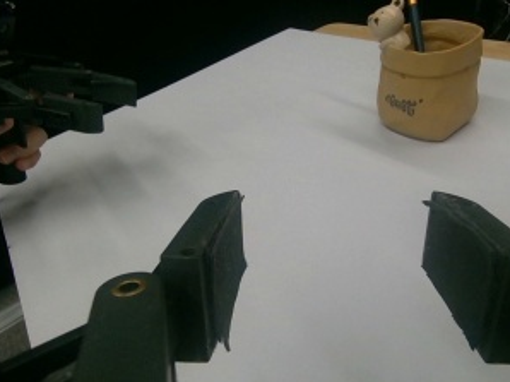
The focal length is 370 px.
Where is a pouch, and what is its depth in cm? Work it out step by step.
Pixel: (430, 79)
Opposite edges: (380, 76), (476, 82)
Span in pixels = sqrt((476 - 380)^2 + (82 - 76)^2) = 96 px
Physical span ≈ 7.5 cm
Depth = focal length * physical span / span in pixels = 370 * 7.5 / 96 = 28.9 cm
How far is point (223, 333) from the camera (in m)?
0.082
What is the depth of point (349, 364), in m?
0.189
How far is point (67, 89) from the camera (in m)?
0.332
